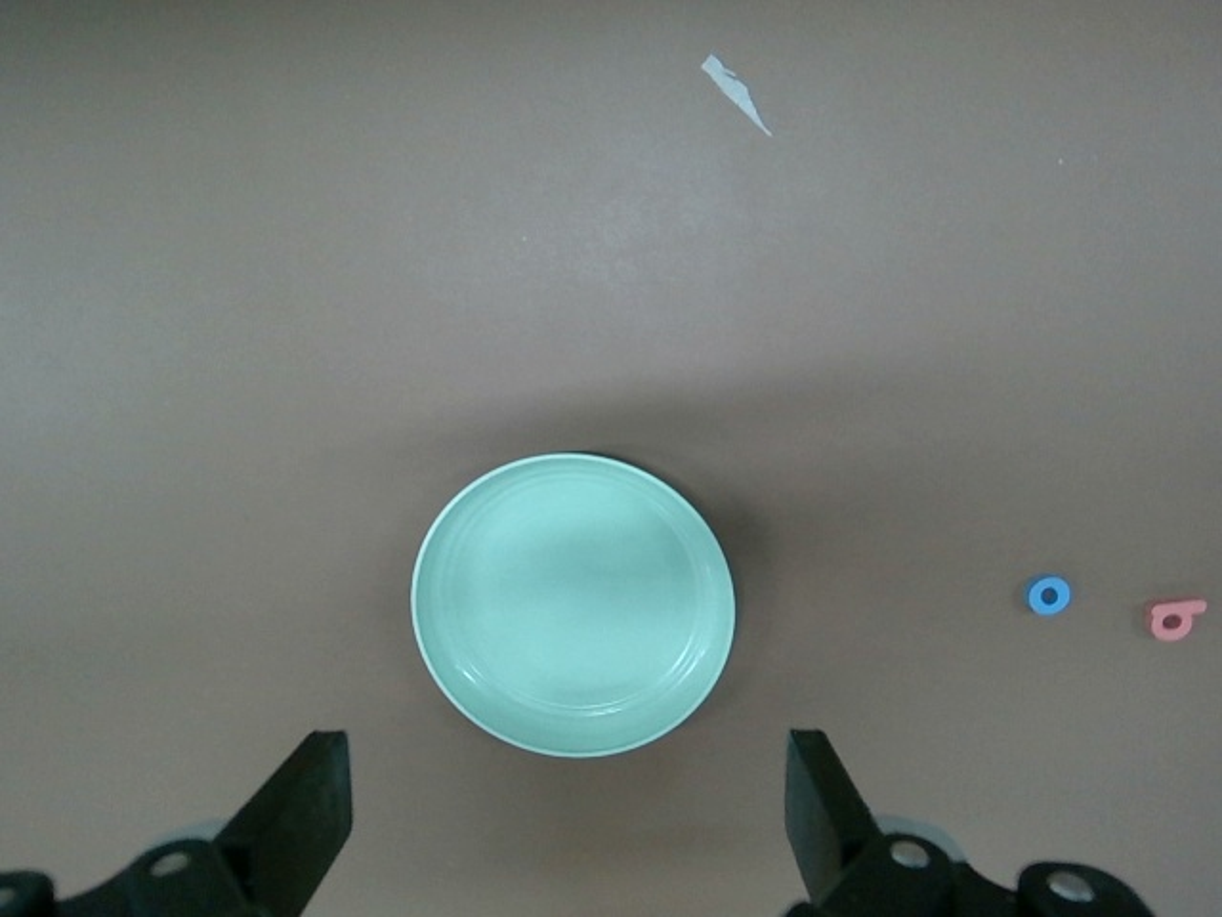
> What's the z-distance of the green plate at column 575, row 591 from the camera? (in cm)
I'd estimate 47.4cm.
> teleop here, will the green plate at column 575, row 591 fit between the pads at 8.1cm open? Reply YES or NO.
NO.
